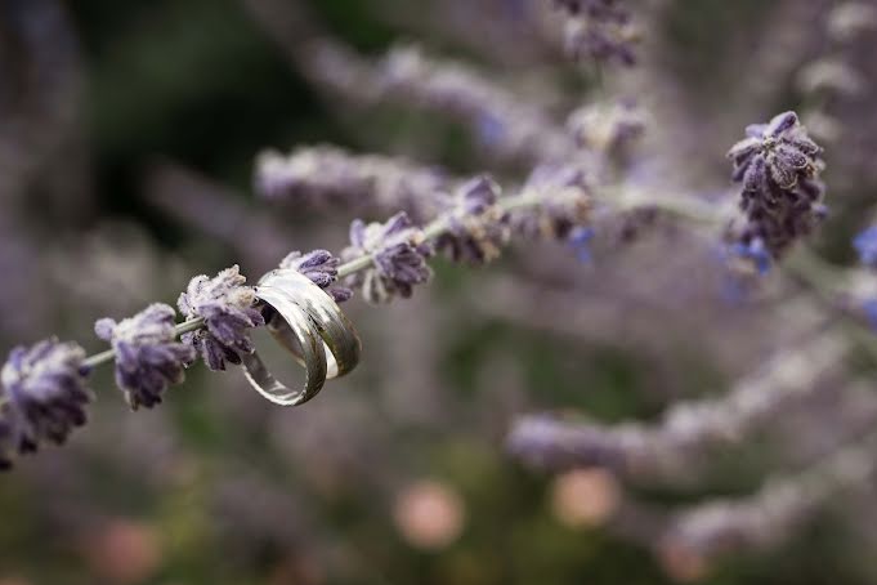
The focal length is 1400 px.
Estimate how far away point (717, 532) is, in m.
0.36
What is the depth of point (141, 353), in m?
0.21
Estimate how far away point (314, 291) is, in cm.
21.0
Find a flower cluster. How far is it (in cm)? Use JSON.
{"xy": [349, 182], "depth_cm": 28.2}
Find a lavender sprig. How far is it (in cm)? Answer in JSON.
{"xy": [777, 188], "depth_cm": 22.2}
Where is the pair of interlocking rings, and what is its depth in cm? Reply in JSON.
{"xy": [303, 336], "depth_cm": 20.5}
